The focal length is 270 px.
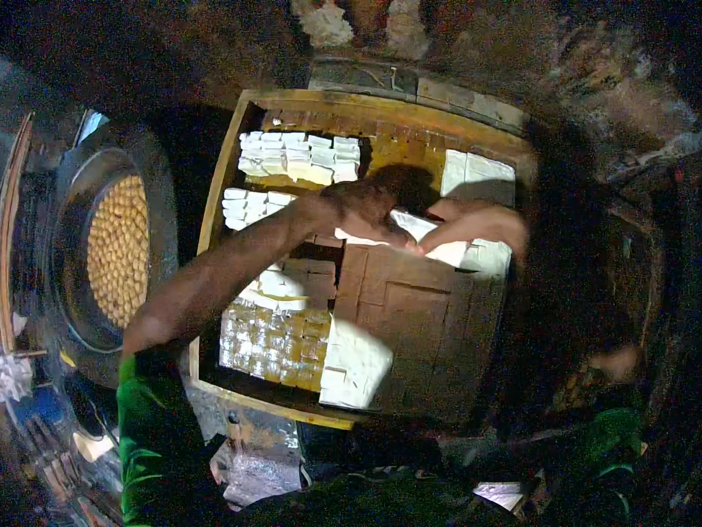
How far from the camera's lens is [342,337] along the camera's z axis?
1.492ft

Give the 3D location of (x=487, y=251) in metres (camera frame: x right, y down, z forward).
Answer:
(0.250, -0.023, 0.449)

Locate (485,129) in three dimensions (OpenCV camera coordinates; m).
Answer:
(0.279, -0.279, 0.461)

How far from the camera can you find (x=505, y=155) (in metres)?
0.460

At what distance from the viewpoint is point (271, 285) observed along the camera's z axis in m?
0.430

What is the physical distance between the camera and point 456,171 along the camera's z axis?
45.2 cm

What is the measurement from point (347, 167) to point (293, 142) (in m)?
0.106

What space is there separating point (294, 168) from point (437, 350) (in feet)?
1.328

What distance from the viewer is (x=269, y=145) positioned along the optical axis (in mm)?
433

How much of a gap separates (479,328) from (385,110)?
17.56 inches

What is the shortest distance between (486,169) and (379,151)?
0.210 metres

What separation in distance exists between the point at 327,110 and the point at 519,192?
41.0cm

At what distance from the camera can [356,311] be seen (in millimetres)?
454

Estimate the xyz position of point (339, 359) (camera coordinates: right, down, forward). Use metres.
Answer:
(-0.019, 0.169, 0.455)

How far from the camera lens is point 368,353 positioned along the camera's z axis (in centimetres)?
45.4

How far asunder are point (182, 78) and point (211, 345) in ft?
3.028

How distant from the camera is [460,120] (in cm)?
46.2

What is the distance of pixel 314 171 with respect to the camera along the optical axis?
0.436 meters
